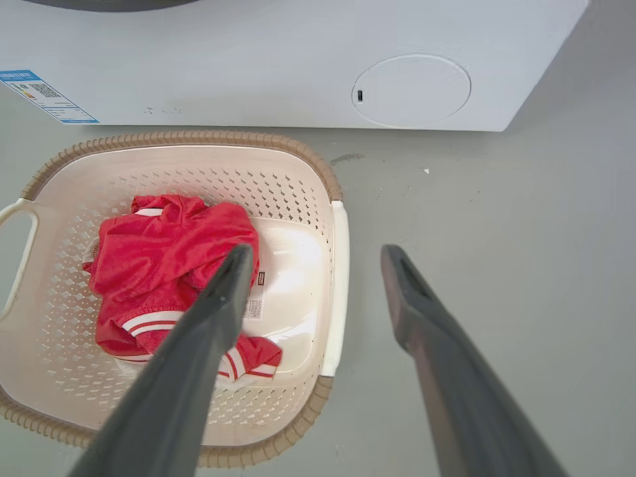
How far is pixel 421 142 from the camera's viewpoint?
406 mm

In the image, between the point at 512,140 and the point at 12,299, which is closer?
the point at 12,299

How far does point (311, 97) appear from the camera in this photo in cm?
35.3

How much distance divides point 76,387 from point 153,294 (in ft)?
0.349

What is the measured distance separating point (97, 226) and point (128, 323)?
5.01 inches

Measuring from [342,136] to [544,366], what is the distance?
1.109ft

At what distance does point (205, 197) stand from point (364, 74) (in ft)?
0.700

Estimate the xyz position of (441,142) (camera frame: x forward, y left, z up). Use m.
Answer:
(0.403, -0.151, 0.119)

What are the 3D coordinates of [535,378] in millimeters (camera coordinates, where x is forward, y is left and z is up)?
(318, -212, -137)

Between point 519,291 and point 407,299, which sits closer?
point 407,299

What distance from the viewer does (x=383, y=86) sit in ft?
1.059

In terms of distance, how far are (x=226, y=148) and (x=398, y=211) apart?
0.691ft

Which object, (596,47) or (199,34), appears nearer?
(199,34)

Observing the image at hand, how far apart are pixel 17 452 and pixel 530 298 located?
60.4cm

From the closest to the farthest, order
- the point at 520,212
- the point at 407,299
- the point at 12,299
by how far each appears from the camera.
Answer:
the point at 407,299, the point at 12,299, the point at 520,212

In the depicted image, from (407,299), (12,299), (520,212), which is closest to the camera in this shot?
(407,299)

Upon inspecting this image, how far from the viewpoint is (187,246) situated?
317 millimetres

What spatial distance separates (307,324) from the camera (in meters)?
0.362

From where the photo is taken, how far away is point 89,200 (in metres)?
0.337

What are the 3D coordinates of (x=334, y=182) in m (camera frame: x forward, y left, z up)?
(0.247, -0.012, 0.043)

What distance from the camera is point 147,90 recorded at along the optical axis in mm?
376

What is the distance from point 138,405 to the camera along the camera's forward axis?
2.39 inches

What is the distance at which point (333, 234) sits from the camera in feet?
0.812
